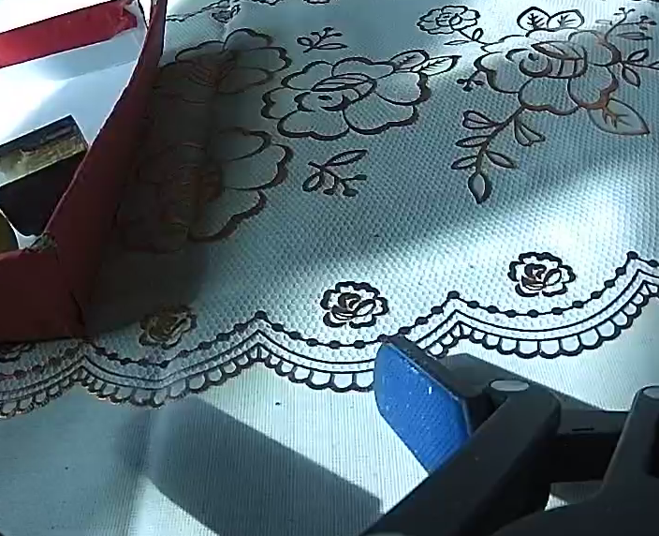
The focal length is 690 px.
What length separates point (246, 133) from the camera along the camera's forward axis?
26.2 centimetres

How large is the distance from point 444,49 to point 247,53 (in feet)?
0.30

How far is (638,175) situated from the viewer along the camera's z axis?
206 mm

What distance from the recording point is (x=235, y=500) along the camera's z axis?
15.0 cm

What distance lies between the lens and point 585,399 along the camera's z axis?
6.13 inches

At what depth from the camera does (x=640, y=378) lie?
0.510ft

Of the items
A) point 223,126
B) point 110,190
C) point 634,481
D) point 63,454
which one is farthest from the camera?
point 223,126

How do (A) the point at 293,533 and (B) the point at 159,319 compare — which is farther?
(B) the point at 159,319

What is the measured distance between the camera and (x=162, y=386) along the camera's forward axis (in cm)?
17.8

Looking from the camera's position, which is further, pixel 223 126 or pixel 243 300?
pixel 223 126

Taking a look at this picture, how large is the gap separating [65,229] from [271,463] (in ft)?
0.29

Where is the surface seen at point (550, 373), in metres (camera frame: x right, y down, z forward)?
(0.054, 0.026, 0.163)

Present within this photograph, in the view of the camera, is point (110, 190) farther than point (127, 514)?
Yes

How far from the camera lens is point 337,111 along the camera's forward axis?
0.26 meters

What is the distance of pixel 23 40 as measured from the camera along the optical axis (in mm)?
319

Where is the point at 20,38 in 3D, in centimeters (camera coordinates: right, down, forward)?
(-15.6, -11.6, 31.8)

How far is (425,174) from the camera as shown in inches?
8.93

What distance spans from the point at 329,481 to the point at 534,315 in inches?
2.66

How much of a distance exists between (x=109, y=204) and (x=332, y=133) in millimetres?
84

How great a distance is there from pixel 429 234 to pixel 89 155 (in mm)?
107

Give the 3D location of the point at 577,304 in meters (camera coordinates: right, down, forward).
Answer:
(0.065, 0.011, 0.177)

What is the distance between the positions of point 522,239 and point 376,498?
8.9 centimetres

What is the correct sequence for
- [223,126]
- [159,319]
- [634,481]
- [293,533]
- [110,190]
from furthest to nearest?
[223,126] > [110,190] > [159,319] > [293,533] > [634,481]
